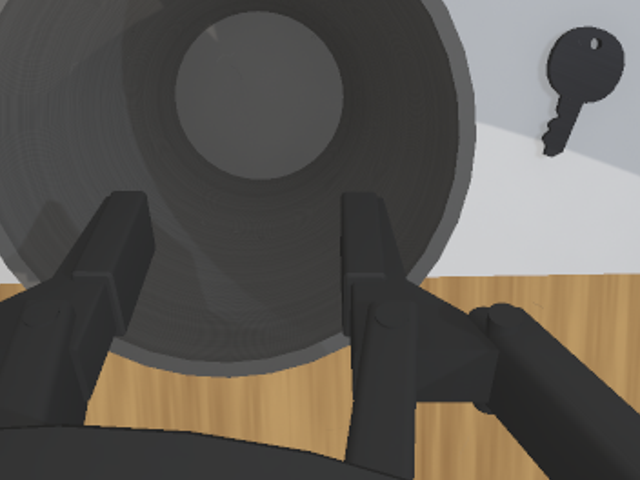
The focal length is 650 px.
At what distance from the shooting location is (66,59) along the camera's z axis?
5.26 inches

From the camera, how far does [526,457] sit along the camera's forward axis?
26.1 centimetres

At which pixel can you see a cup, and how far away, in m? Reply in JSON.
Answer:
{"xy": [217, 106], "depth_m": 0.215}

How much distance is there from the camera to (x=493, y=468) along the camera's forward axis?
26.2 cm

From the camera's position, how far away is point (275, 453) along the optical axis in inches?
1.47

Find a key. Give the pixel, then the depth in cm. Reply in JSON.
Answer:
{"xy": [580, 79], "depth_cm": 21.6}

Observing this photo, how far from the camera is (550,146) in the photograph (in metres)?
0.223

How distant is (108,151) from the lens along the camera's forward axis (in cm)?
16.0

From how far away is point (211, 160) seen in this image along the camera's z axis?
22.0 cm
